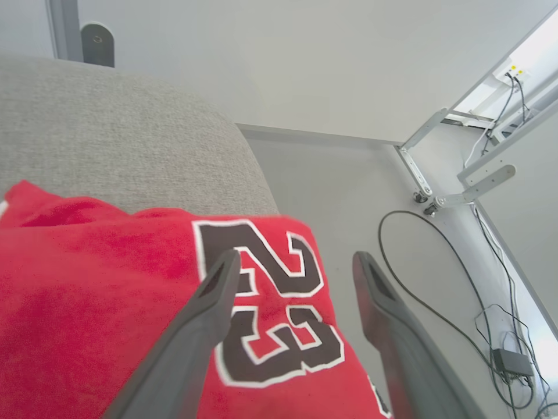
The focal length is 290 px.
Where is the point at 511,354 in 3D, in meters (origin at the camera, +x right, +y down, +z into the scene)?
(0.561, 0.350, 0.648)

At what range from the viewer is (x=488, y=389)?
0.600 metres

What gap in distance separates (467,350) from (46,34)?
3.073 feet

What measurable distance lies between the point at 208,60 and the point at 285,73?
0.156 meters

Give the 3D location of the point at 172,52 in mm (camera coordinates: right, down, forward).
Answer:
(-164, -242, 442)

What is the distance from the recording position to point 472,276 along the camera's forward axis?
29.94 inches

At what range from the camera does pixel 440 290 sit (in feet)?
2.264

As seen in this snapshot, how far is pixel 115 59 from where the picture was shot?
421mm

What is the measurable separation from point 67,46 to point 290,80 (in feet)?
1.213

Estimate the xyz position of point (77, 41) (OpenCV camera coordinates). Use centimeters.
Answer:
(-26.6, -22.2, 37.6)

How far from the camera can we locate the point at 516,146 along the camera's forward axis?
67.5 cm

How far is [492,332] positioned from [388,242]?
341 millimetres

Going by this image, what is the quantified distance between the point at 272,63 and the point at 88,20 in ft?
0.957

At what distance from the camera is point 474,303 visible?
707mm

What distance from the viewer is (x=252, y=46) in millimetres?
491

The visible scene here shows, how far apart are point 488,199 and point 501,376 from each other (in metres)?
0.420

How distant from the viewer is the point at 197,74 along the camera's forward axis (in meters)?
0.494

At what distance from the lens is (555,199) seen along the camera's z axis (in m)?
0.639
